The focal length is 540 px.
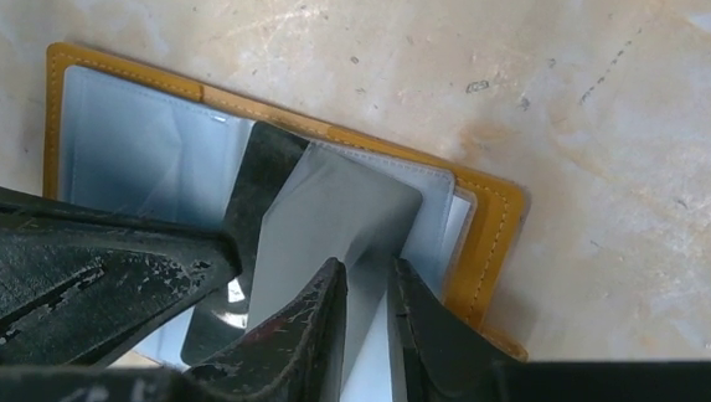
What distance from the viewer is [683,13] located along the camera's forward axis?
0.386ft

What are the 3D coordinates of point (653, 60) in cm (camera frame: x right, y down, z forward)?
(7.0, -3.3, 12.2)

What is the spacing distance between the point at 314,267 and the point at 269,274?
0.59 inches

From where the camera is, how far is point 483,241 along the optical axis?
5.76 inches

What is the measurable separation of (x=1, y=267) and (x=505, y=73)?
0.140 metres

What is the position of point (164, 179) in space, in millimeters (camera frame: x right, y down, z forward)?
(-61, -7, 176)

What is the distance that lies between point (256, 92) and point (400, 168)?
51mm

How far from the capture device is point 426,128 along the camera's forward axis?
14.7 centimetres

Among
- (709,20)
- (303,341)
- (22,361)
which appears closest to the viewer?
(303,341)

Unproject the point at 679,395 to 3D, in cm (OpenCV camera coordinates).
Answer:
(2.0, 1.2, 3.2)

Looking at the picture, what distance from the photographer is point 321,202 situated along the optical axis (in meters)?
0.154

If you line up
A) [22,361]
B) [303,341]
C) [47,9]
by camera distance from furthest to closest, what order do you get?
[47,9] → [22,361] → [303,341]

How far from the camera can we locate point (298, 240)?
15.9 centimetres

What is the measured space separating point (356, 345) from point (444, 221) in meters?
0.047

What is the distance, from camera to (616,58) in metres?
0.125

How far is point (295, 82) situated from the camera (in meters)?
0.158

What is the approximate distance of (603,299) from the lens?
0.139 metres

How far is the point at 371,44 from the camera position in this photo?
14.7cm

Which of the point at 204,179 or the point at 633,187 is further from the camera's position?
the point at 204,179

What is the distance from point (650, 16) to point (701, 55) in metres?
0.015

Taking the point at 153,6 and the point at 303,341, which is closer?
the point at 303,341

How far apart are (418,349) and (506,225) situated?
69 mm
